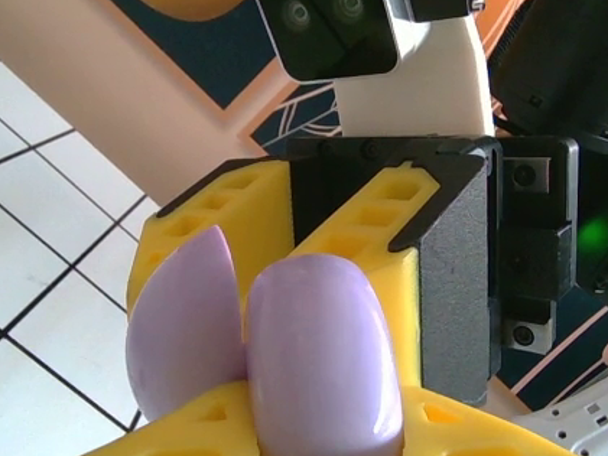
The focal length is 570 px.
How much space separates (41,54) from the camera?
2.126ft

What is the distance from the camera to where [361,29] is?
0.15m

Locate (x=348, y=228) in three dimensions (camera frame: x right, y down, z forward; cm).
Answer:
(0.9, 0.0, 12.0)

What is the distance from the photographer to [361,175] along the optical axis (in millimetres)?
170

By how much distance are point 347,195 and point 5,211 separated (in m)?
0.35

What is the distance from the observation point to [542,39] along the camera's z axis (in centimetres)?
19.9

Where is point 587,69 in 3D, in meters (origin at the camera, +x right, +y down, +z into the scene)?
(0.098, -0.055, 0.192)

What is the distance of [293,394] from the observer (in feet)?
0.23

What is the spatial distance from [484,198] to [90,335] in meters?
0.35

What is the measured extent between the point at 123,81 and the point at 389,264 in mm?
625

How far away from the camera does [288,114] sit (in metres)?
0.67

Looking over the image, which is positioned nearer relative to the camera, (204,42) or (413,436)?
(413,436)

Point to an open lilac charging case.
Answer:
(321,365)

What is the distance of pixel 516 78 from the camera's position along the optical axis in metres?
0.21

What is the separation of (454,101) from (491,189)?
0.03m

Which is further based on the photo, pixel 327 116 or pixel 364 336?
pixel 327 116

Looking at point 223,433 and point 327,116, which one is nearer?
point 223,433

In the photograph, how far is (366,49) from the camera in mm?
158
